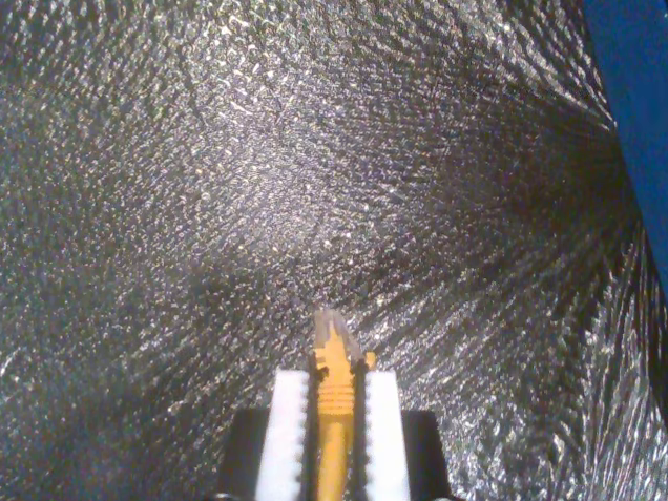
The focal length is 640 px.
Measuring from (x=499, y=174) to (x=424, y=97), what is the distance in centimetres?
6.7

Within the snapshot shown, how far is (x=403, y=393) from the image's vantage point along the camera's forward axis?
14.69 inches

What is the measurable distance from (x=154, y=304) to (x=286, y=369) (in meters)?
0.085

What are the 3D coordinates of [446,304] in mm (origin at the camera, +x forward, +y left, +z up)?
(382, -68, -32)

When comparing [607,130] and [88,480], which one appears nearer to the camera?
[88,480]

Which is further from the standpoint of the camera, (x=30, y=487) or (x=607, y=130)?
(x=607, y=130)

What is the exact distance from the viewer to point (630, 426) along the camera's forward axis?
37.8cm

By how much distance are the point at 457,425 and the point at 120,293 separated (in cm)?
20.9

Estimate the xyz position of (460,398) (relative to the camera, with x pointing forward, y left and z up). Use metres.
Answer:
(0.375, -0.074, -0.087)

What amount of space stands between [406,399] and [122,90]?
0.250 m

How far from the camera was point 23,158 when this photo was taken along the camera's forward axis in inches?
14.95

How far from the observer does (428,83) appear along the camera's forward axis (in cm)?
40.2

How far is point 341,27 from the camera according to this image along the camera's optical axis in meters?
0.404

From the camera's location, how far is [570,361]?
38.1cm

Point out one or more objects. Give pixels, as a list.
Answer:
- clear plug [331, 329]

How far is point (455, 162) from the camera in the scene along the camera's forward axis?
1.299 ft

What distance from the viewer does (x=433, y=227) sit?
38.9 cm
